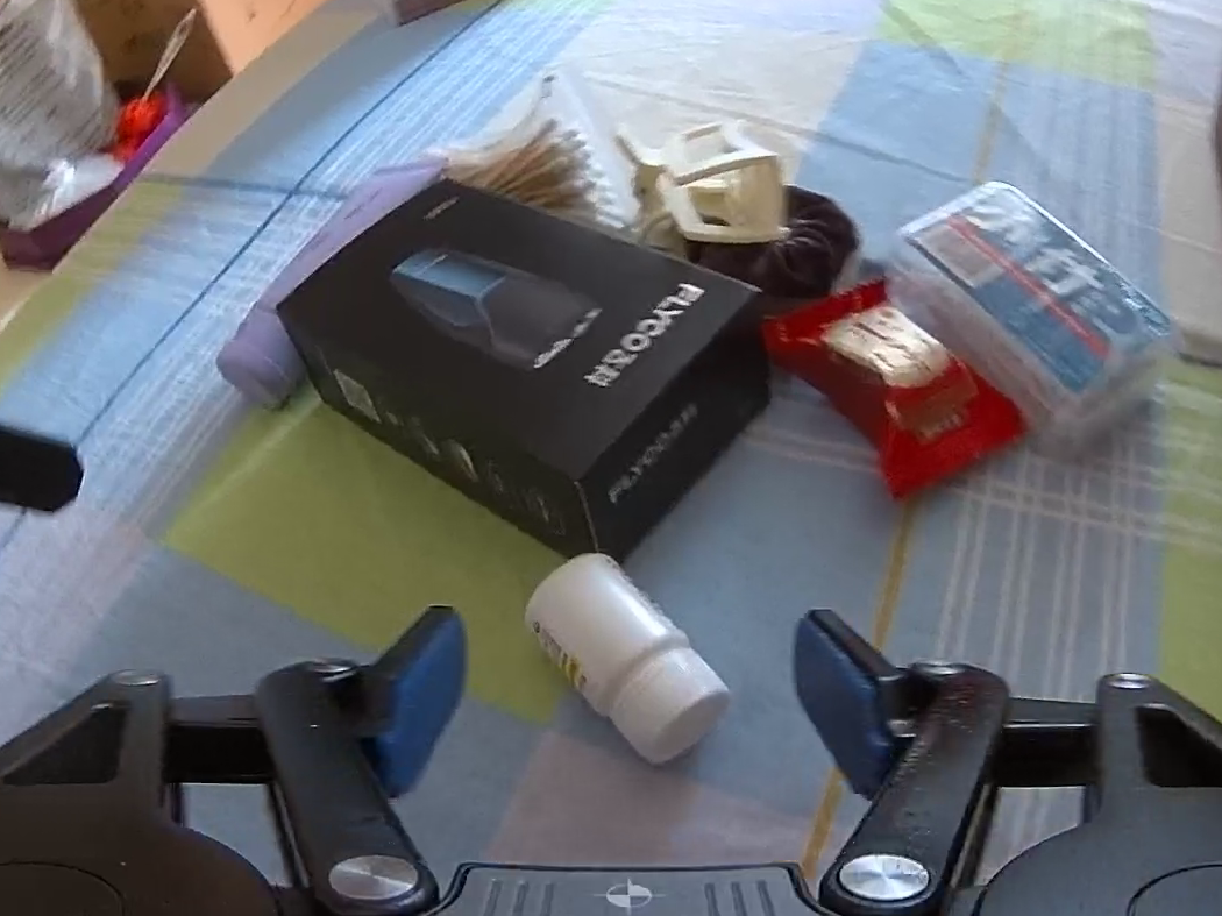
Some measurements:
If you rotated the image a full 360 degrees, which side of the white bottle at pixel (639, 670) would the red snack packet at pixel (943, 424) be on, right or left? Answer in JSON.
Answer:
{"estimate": "right"}
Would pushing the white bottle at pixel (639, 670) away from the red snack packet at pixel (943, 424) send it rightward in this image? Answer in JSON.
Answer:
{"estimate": "no"}
